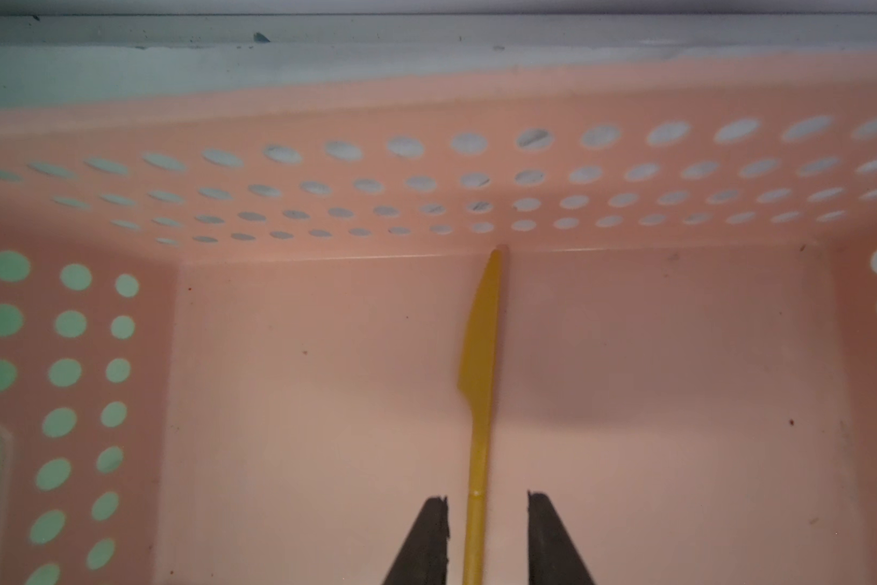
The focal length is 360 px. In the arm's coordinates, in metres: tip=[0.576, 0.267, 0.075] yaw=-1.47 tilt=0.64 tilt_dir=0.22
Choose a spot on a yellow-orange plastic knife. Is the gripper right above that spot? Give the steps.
Yellow-orange plastic knife: pixel (481, 353)
Going straight down, the gripper lands at: (488, 470)
Error right in the picture ≈ -0.002 m
Error up in the picture ≈ 0.041 m
Picture right, in the arm's axes = (cos(yaw), sin(yaw)) = (cos(-1.47), sin(-1.47)) = (0.101, -0.995)
Picture up, in the arm's axes = (-sin(yaw), cos(yaw)) = (0.995, 0.101)
Move = error right × picture right + error up × picture up = -0.002 × (0.101, -0.995) + 0.041 × (0.995, 0.101) = (0.041, 0.006) m
New position = tip + move = (0.576, 0.267) + (0.041, 0.006) = (0.617, 0.273) m
Length of the move = √(0.041² + 0.006²) = 0.041 m
Lined up (within 0.02 m)? 0.041 ≥ 0.02, so no
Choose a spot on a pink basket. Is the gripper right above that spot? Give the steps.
Pink basket: pixel (476, 162)
Going straight down, the gripper lands at: (488, 470)
Error right in the picture ≈ 0.002 m
Error up in the picture ≈ 0.082 m
Picture right, in the arm's axes = (cos(yaw), sin(yaw)) = (cos(-1.47), sin(-1.47)) = (0.101, -0.995)
Picture up, in the arm's axes = (-sin(yaw), cos(yaw)) = (0.995, 0.101)
Move = error right × picture right + error up × picture up = 0.002 × (0.101, -0.995) + 0.082 × (0.995, 0.101) = (0.082, 0.006) m
New position = tip + move = (0.576, 0.267) + (0.082, 0.006) = (0.658, 0.273) m
Length of the move = √(0.082² + 0.006²) = 0.082 m
Lined up (within 0.02 m)? 0.082 ≥ 0.02, so no
